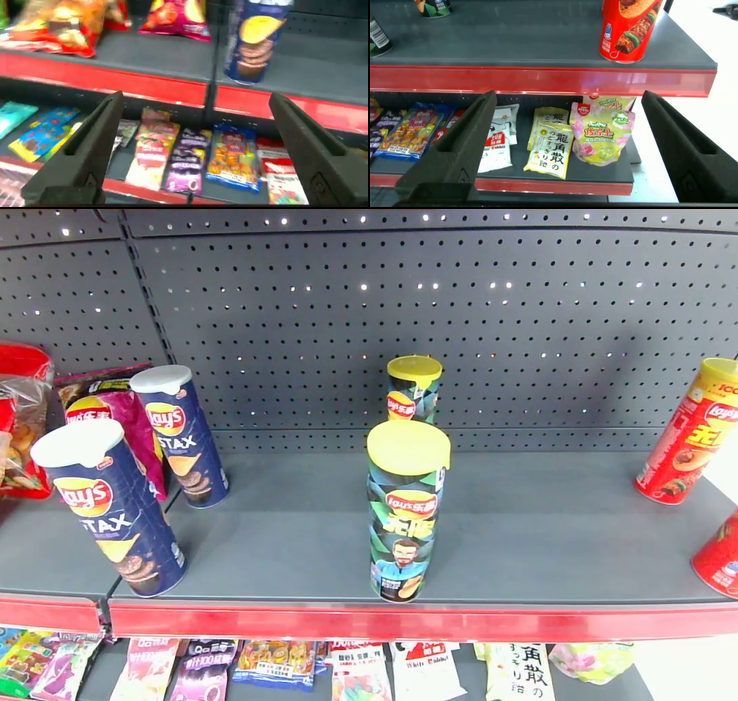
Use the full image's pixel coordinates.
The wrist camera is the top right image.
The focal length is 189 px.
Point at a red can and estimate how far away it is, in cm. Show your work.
Position in the image: (628, 29)
Endpoints: (602, 28), (652, 32)
Span in the image = √((652 - 602)² + (32 - 28)²) = 50 px
True span ≈ 6.2 cm
Depth = focal length × true span / span in the image = 189 × 6.2 / 50 = 23.4 cm
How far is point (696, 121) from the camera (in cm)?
145.0
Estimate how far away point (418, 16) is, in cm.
41.8
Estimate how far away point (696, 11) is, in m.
2.614
